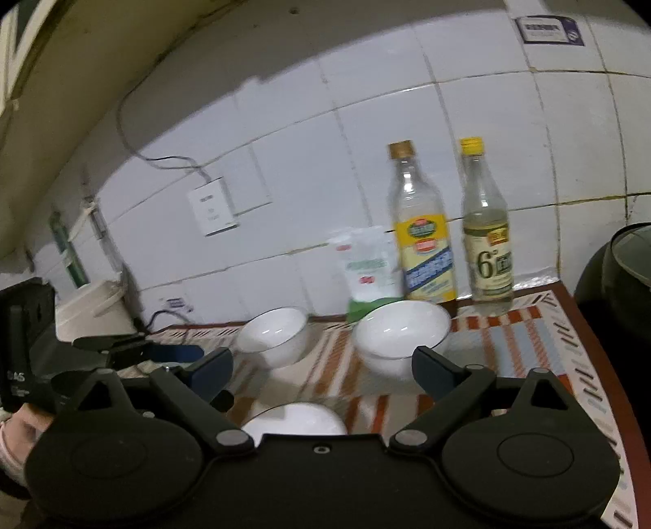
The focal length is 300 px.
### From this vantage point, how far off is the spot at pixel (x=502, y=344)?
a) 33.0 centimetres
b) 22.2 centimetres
a

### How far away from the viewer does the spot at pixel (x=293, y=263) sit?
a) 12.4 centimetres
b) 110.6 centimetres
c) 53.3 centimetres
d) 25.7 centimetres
c

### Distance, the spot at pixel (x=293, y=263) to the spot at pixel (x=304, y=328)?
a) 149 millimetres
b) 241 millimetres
a

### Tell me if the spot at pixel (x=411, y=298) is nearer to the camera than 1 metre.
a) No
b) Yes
b

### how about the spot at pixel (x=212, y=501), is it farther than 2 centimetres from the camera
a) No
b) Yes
b

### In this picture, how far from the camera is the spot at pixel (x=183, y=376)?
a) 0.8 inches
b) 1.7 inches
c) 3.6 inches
c

